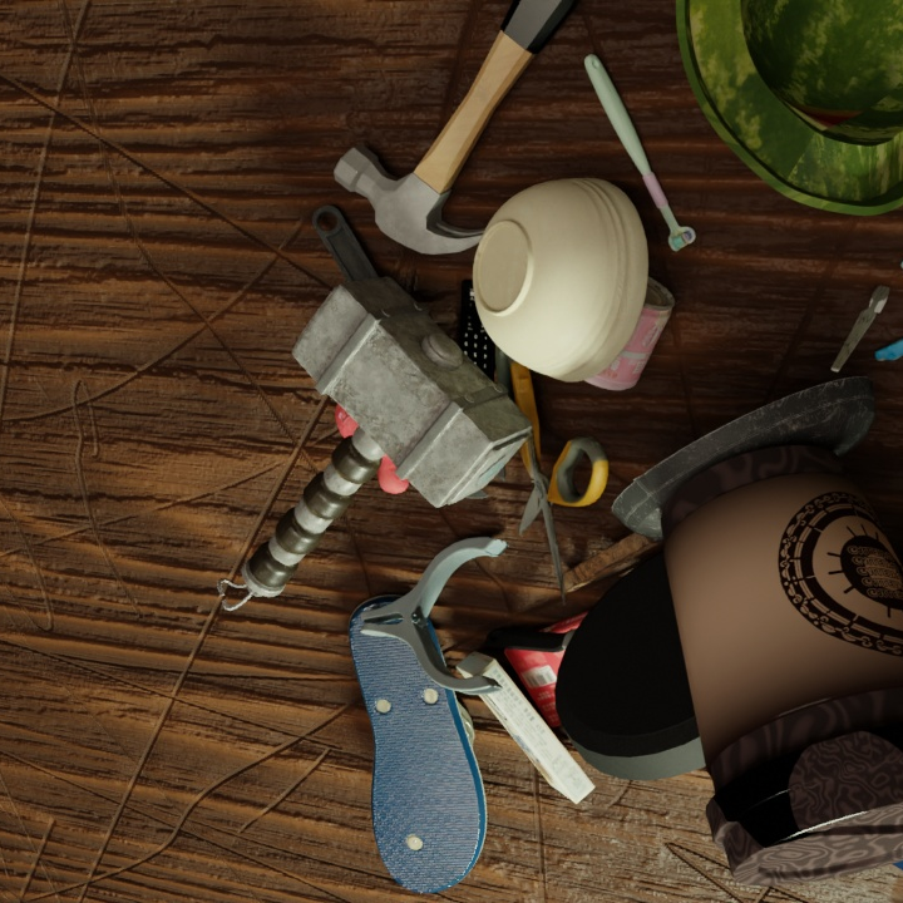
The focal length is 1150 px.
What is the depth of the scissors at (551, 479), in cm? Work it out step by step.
Opposite edges: (530, 372), (563, 599)
Actual size across the view ≈ 18.1 cm
Apparent size = √((563 - 530)² + (599 - 372)²) = 229 px
Distance = focal length · actual size / apparent size = 1150 · 18.1 / 229 = 90.9 cm
